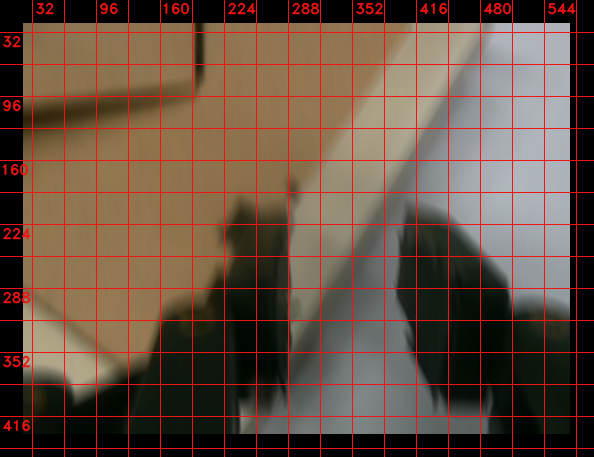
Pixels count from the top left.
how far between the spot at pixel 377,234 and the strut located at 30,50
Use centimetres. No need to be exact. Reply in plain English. I'd say 15 centimeters.
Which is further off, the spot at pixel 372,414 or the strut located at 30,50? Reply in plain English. Looks like the strut located at 30,50.
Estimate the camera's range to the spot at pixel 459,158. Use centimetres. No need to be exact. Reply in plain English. The camera is 18 centimeters from the spot at pixel 459,158.
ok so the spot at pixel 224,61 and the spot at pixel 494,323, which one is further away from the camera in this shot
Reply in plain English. The spot at pixel 224,61 is the farther one.
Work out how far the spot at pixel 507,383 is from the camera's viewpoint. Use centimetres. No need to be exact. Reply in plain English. About 6 centimeters from the camera.
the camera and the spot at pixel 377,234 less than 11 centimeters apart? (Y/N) N.
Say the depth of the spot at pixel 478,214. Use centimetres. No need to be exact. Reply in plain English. 16 centimeters or so.
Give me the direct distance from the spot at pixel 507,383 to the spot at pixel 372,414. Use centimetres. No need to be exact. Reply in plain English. About 8 centimeters, straight-line.
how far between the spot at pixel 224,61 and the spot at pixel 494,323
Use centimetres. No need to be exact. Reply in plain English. ~15 centimeters
